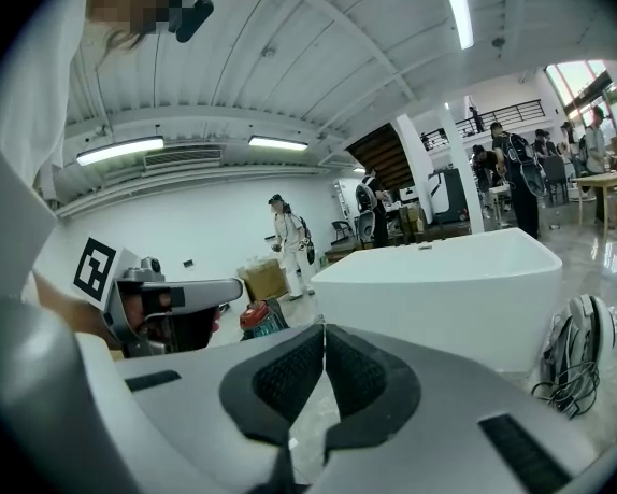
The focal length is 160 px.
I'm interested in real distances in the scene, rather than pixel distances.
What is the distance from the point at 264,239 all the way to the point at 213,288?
3576 mm

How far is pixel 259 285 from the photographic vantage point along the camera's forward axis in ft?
8.55

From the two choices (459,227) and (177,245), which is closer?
(459,227)

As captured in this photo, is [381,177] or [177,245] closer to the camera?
[177,245]

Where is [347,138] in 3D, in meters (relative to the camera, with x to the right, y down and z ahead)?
(0.834, -2.427, 3.143)

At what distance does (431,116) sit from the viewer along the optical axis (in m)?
4.99

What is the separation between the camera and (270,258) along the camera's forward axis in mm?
2926

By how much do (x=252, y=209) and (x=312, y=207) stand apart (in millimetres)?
1706

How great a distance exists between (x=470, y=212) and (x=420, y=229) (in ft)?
3.16

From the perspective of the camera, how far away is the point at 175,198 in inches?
102.80

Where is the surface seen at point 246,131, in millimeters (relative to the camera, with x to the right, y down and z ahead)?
(-1095, -1950, 2376)

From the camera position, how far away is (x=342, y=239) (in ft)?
16.36

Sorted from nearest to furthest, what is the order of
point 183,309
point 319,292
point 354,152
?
point 183,309 < point 319,292 < point 354,152

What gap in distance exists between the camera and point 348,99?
6.918 feet

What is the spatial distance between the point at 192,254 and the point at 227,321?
4.536 ft

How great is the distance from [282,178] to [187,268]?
2.98 m

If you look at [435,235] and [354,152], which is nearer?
[435,235]

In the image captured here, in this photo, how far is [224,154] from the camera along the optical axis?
2.78 metres

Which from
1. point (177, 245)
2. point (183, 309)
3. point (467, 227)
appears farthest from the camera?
point (177, 245)

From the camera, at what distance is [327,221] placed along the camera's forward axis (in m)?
4.77

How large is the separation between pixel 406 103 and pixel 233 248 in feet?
14.16

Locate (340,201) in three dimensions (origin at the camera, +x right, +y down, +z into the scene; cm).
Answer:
(99.7, -144.1, 498.8)

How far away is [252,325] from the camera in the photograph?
125.1 cm
